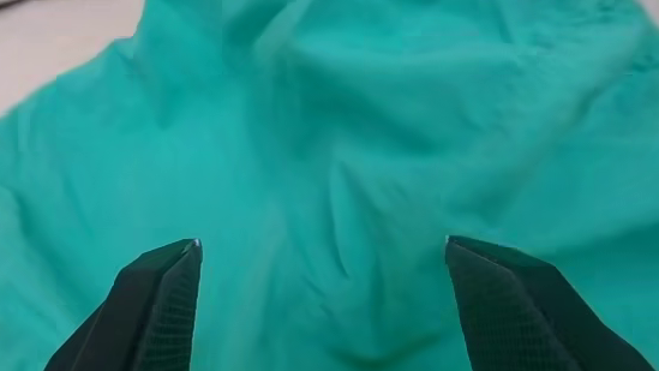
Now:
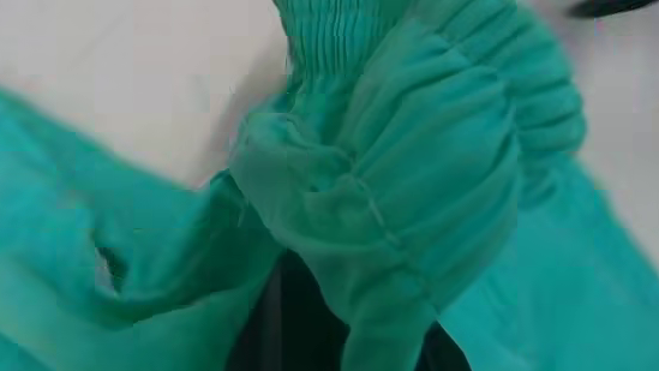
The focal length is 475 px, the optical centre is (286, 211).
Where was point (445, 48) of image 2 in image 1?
moved
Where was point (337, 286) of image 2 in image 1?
moved
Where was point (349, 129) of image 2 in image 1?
moved
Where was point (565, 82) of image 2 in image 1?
moved
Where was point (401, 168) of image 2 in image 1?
moved
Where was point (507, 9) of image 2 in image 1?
moved
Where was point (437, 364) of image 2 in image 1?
on the gripper
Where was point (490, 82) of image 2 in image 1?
moved
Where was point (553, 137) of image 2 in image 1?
moved
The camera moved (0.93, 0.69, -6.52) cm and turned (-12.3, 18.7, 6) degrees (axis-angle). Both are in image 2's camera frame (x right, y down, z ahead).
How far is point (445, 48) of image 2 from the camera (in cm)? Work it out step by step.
Match in image 1: it moved, so can't triangulate
Estimated depth ~ 6.8 cm
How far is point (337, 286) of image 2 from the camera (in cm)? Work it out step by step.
Match in image 1: it moved, so can't triangulate
Estimated depth ~ 6.3 cm
